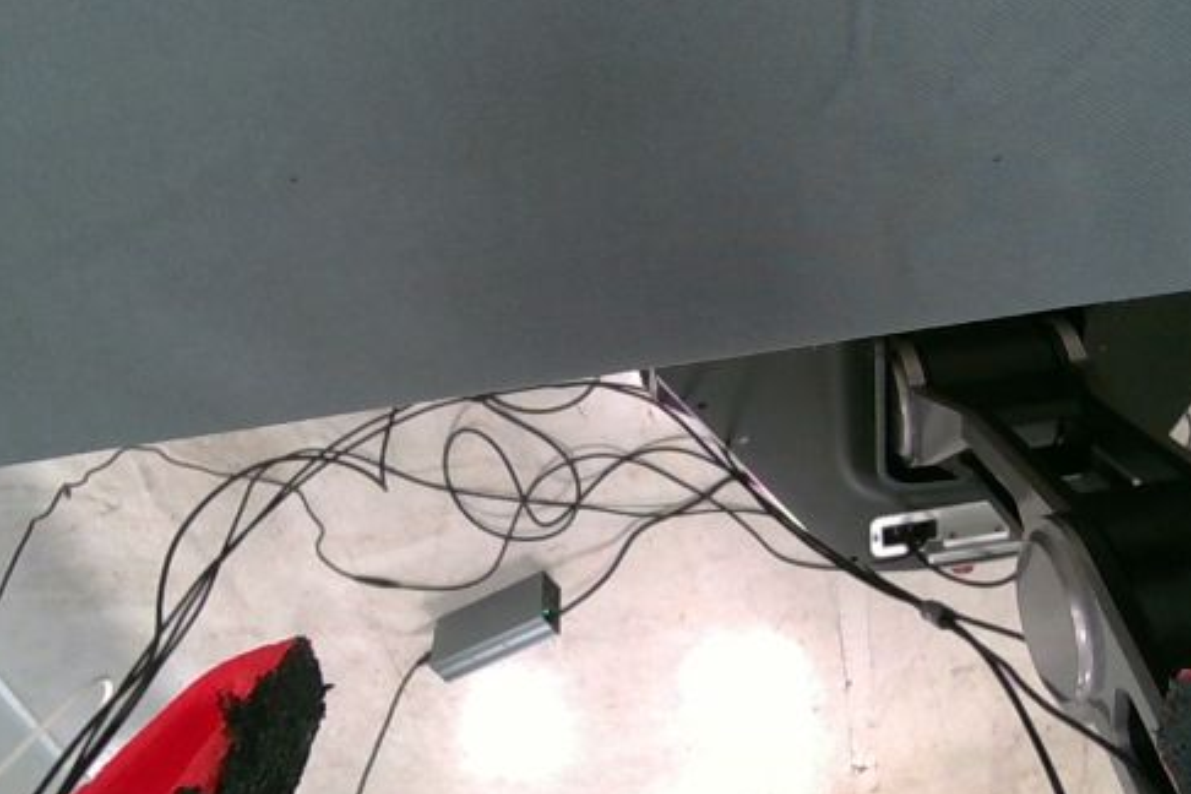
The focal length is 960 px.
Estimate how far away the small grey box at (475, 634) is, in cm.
146.0
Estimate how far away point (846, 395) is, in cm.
90.7
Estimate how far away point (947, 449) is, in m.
0.828
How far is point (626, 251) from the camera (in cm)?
22.1
